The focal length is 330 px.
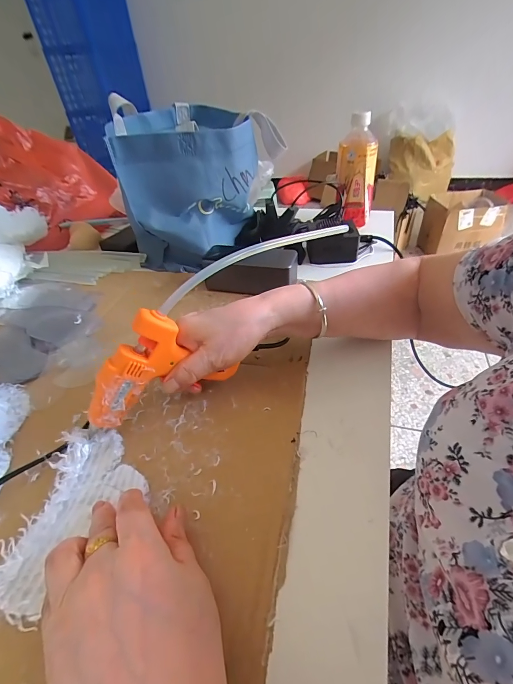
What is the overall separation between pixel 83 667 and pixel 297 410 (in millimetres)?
225

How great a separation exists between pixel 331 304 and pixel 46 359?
335 mm

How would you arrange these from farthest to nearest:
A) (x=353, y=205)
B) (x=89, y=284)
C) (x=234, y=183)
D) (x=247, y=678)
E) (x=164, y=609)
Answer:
1. (x=353, y=205)
2. (x=89, y=284)
3. (x=234, y=183)
4. (x=247, y=678)
5. (x=164, y=609)

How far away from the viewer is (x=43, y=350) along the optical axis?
406mm

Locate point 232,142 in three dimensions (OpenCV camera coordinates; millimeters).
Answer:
(-32, -266, 443)

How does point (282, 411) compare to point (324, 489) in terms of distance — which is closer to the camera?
point (324, 489)

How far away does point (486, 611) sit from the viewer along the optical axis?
15.3 cm

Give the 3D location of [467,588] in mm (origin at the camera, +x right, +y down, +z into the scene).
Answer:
(105, 123, 166)

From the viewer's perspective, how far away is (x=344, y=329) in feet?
1.136

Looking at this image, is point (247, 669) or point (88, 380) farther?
point (88, 380)

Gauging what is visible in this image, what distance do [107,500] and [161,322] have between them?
0.148m

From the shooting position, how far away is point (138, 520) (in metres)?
0.199

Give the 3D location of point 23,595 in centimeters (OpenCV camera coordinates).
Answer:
(-15.2, 16.5, 21.6)

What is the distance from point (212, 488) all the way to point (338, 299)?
20.6cm

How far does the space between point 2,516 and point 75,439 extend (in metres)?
0.071

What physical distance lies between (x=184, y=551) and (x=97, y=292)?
0.418m

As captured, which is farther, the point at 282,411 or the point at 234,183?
the point at 234,183

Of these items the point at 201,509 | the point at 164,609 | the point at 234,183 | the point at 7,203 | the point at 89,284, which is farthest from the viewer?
the point at 7,203

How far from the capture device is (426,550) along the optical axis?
209 millimetres

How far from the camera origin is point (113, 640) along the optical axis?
15.4 cm

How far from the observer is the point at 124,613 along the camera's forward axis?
0.161m

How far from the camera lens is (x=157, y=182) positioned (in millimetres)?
457

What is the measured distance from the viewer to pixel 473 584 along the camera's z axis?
0.164 meters
